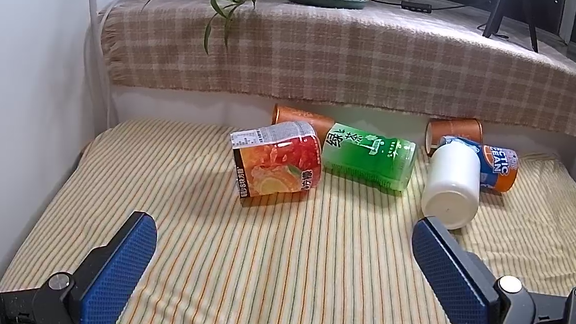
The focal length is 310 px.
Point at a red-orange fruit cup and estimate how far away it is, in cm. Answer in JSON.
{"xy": [278, 164], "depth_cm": 33.7}
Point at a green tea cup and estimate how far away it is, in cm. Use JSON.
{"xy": [369, 158], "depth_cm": 37.9}
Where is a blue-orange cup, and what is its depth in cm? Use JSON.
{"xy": [500, 169], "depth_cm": 35.9}
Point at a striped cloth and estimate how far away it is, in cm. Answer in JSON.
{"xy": [230, 289], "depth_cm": 26.0}
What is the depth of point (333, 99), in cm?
46.9
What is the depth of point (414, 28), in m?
0.408
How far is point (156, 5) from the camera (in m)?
0.453
